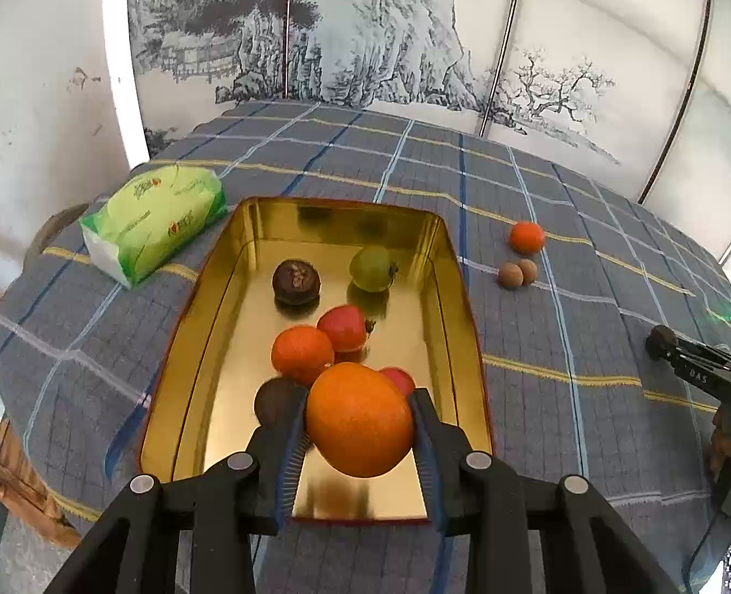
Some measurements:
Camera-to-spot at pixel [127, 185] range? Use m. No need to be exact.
~0.24 meters
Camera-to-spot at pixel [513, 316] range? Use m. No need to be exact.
~0.28 meters
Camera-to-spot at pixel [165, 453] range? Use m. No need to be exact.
~0.14 meters
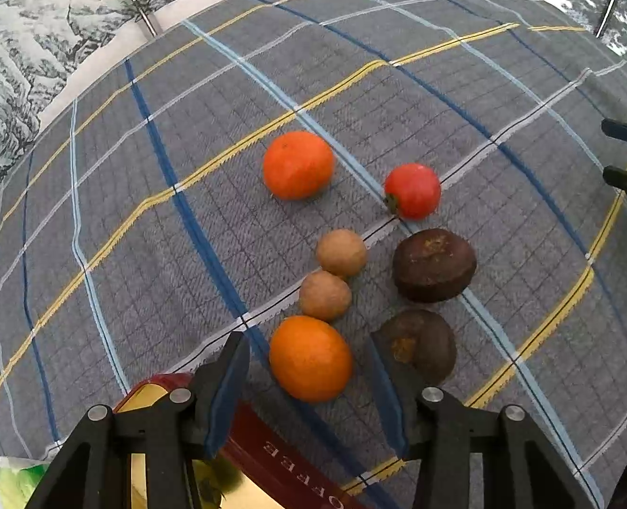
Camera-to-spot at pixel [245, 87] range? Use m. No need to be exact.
~0.22 meters
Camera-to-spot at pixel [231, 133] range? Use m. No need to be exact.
~0.20 meters
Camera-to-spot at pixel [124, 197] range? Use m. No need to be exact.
~0.20 meters
